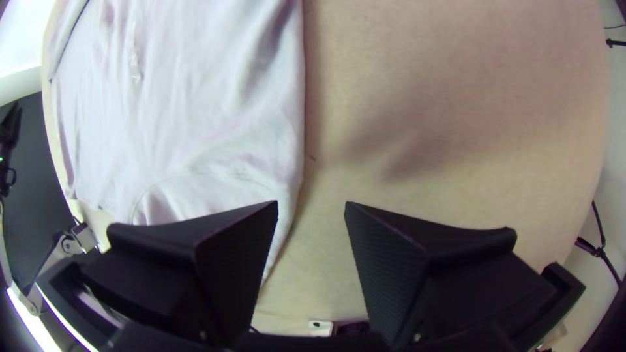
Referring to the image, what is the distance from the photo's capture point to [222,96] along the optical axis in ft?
0.42

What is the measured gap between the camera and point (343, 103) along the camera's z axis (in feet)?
0.38

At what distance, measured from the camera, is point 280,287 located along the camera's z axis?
0.574ft

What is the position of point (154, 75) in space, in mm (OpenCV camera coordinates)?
(-122, -57, 136)

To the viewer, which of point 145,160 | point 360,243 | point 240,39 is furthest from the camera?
point 145,160

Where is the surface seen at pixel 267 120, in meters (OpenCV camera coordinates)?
(-0.025, -0.016, 0.124)

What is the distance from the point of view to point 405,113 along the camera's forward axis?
4.26 inches

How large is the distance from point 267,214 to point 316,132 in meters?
0.05

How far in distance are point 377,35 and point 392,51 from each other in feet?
0.04

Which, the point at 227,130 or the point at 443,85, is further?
the point at 227,130

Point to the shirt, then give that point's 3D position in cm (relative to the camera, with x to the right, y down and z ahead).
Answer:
(196, 118), at (-7.9, -2.1, 13.8)

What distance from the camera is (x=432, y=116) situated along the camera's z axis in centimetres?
10.5

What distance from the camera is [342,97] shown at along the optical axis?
0.11 metres

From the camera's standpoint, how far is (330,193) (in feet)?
0.43

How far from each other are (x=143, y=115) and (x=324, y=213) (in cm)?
16.7

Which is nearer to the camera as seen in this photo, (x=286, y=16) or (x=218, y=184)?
(x=286, y=16)

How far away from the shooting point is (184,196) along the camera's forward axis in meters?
0.17

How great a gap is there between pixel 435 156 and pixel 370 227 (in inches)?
2.49
